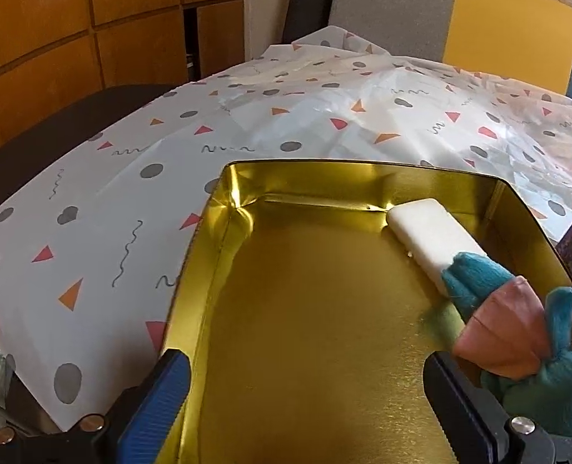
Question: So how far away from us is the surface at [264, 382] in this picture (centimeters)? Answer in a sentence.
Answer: From where the picture was taken, the surface at [264, 382] is about 20.1 cm away.

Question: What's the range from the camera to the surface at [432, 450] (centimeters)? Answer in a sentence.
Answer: The surface at [432, 450] is at a depth of 15.8 cm.

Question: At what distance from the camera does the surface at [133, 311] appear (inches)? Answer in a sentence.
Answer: The camera sees the surface at [133, 311] at a depth of 9.6 in.

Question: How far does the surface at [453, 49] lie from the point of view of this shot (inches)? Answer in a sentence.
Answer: From the lens, the surface at [453, 49] is about 31.2 in away.

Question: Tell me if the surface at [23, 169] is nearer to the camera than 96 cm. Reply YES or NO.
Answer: YES

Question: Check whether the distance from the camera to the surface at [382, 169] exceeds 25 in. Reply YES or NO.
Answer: NO

